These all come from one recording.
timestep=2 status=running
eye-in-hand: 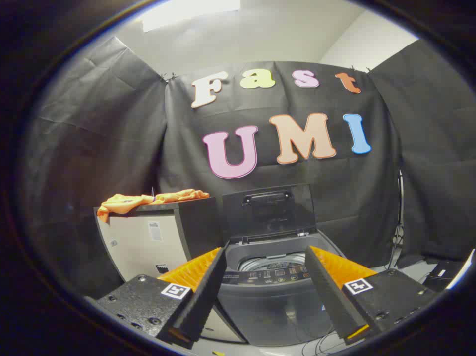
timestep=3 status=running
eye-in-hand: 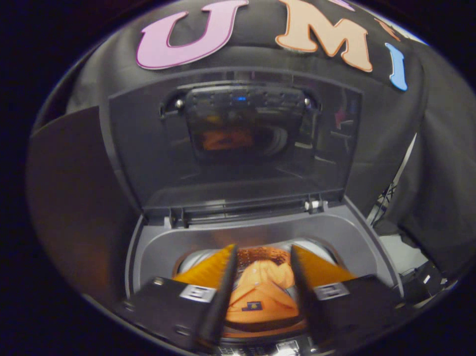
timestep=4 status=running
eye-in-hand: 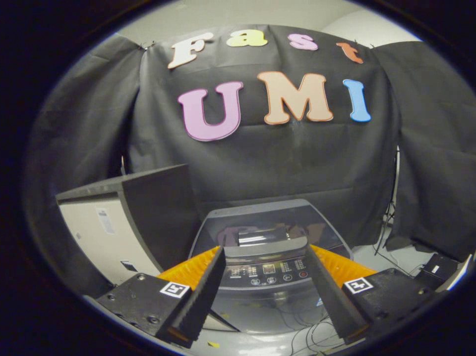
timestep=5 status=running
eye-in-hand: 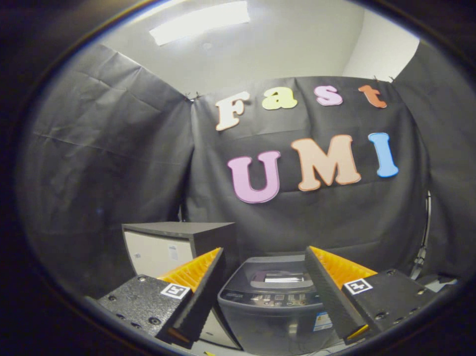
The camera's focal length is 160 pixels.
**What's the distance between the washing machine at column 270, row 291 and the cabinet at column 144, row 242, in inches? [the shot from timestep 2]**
14.4

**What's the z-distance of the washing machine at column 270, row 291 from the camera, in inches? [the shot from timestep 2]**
11.4

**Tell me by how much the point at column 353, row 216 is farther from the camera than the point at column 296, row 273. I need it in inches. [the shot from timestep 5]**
6.9

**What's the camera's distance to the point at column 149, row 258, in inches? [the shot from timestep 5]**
17.6

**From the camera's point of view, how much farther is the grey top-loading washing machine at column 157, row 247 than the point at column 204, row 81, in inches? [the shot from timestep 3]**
1.9

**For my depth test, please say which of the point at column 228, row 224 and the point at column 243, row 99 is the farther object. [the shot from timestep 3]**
point at column 228, row 224

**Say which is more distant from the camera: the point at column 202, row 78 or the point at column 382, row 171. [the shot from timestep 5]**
point at column 202, row 78

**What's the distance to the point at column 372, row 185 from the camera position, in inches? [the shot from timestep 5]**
25.5

